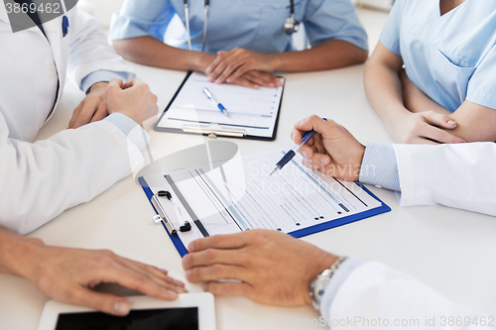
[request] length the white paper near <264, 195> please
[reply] 314 mm
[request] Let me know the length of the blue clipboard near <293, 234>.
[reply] 290 mm
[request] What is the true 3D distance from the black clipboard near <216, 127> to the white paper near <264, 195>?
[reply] 190 mm
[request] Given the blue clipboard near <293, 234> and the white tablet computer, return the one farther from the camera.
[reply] The blue clipboard
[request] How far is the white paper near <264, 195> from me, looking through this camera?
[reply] 693 mm
